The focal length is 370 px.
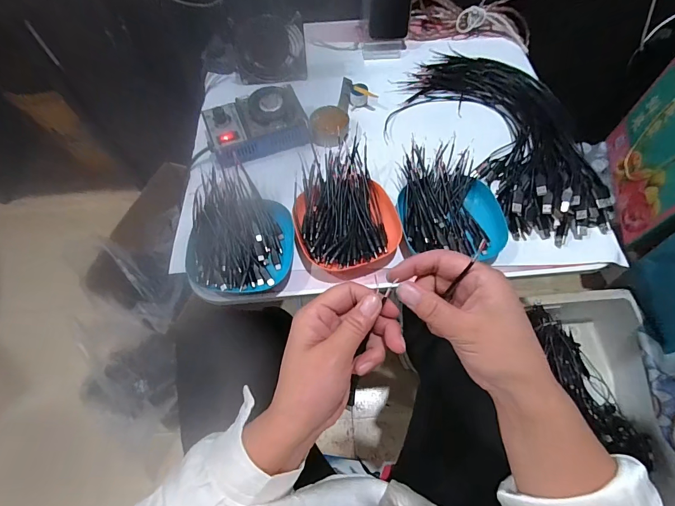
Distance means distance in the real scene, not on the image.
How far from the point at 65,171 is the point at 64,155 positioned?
0.058 metres

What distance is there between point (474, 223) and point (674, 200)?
0.516 metres

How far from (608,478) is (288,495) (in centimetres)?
24.5

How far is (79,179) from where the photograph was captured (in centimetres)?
121.5

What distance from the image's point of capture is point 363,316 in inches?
11.04

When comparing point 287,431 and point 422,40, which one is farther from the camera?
point 422,40

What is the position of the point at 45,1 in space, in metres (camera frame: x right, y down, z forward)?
(-0.558, -0.479, 0.717)

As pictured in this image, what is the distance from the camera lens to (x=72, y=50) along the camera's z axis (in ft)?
2.630

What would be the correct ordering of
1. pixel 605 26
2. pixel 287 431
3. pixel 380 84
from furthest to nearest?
pixel 605 26
pixel 380 84
pixel 287 431

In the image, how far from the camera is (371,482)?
34.0cm

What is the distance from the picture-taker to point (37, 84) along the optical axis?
3.327 feet

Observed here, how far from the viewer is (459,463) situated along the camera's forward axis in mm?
393

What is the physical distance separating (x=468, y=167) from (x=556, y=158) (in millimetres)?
138

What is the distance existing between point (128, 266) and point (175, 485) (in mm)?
547

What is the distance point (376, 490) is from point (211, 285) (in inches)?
11.84

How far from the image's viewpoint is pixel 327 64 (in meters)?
0.696

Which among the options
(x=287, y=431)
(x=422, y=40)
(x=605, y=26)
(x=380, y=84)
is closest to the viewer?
(x=287, y=431)

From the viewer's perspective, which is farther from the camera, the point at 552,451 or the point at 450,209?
the point at 450,209

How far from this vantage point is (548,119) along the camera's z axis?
1.932 ft

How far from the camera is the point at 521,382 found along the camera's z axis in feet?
0.853

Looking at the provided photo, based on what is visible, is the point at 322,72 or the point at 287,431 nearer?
the point at 287,431

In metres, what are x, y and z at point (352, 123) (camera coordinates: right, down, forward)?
(0.023, -0.212, 0.618)

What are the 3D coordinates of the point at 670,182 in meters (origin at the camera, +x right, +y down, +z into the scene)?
(0.658, -0.138, 0.743)
